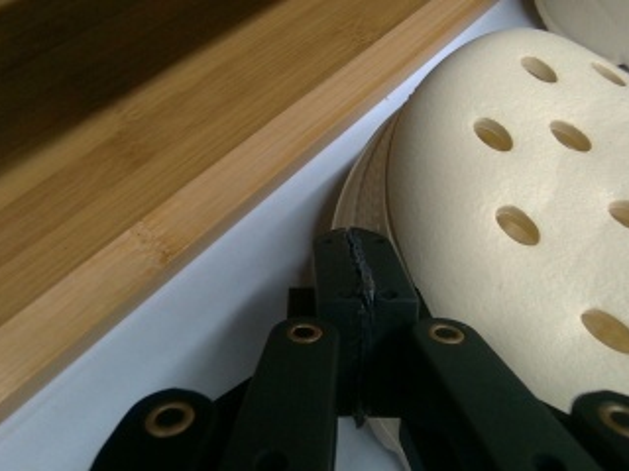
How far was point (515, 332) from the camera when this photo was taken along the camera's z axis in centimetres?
8.1

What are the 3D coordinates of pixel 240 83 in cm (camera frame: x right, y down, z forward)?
(-3.2, -6.6, 18.4)

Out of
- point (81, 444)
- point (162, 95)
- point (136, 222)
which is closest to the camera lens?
point (81, 444)

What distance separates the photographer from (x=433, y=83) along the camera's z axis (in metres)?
0.104

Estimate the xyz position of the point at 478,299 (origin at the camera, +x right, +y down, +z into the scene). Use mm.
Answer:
(33, 13, 85)

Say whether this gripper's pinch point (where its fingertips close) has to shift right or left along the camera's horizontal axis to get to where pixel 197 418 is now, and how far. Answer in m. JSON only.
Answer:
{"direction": "left", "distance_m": 0.024}

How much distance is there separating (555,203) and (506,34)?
2.02 inches

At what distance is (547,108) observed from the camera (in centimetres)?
9.6

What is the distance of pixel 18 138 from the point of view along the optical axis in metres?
0.166

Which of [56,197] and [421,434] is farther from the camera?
[56,197]

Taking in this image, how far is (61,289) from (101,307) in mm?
14

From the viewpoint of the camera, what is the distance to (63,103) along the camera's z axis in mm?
175

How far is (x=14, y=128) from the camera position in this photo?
0.168 metres

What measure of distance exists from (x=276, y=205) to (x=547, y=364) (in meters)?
0.109

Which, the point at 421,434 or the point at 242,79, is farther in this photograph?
the point at 242,79

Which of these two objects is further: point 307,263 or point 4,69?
point 4,69

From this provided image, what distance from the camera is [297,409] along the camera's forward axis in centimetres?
5.4

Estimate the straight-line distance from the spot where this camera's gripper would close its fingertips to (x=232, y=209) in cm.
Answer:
5.4

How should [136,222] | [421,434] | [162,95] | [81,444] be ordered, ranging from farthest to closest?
[162,95], [136,222], [81,444], [421,434]

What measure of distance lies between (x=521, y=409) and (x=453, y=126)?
0.064 meters

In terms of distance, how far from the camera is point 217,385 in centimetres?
13.0

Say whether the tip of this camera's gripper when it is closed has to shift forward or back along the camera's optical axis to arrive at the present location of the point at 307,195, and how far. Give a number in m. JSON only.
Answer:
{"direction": "forward", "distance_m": 0.049}

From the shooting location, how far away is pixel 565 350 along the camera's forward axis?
2.89 inches

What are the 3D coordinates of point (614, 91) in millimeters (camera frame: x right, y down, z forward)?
(70, -34, 100)

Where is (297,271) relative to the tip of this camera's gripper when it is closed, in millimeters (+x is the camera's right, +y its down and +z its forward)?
(-14, 5, 34)
